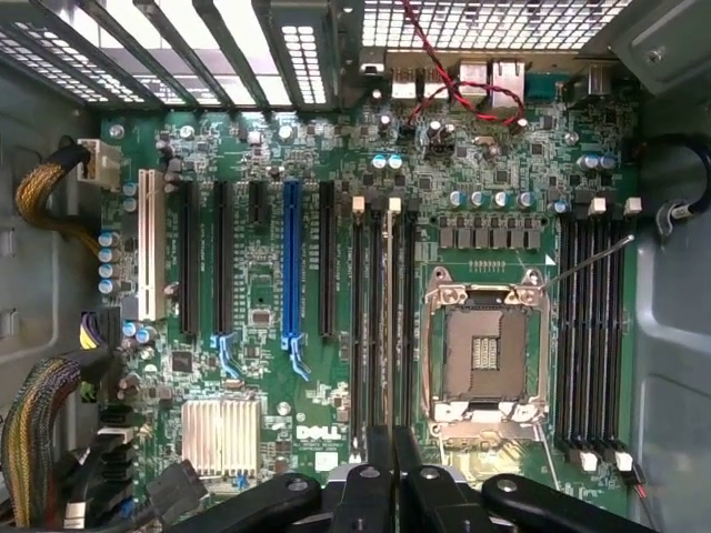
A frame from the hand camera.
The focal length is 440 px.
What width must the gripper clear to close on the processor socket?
0.078 meters
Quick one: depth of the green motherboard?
0.264 meters
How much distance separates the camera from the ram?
0.259 meters
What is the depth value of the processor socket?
0.262 meters
